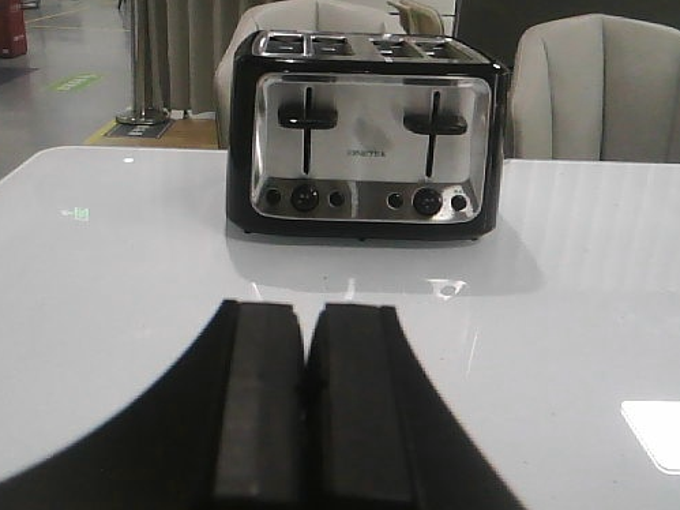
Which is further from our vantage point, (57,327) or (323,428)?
(57,327)

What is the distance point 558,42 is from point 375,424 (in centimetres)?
147.4

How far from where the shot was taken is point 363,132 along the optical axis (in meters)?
0.608

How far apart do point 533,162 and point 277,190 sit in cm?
47.4

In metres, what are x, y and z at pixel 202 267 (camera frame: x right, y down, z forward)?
(-0.122, 0.012, 0.591)

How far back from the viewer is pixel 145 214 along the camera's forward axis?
2.285 feet

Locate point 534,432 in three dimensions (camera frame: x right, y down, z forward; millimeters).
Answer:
(115, 105, 416)

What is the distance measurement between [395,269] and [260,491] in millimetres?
543

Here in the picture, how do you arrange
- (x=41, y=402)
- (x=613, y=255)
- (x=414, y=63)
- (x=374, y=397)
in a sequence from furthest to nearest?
(x=613, y=255) → (x=414, y=63) → (x=41, y=402) → (x=374, y=397)

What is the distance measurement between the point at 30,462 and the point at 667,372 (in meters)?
0.410

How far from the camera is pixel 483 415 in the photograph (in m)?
0.427

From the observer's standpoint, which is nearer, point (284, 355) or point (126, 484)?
point (126, 484)

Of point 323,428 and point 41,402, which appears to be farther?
point 41,402

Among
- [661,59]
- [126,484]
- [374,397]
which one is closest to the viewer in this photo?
[126,484]

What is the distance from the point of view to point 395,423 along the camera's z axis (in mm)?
83

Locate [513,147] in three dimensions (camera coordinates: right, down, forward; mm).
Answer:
(342, -212, 1329)

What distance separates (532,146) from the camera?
132.9 centimetres

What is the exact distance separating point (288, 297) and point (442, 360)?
13.9cm

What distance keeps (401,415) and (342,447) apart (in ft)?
0.034

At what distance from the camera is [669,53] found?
4.642 ft

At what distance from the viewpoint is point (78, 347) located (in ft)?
1.533

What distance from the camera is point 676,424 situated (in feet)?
1.423

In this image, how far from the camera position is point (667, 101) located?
142.3 centimetres
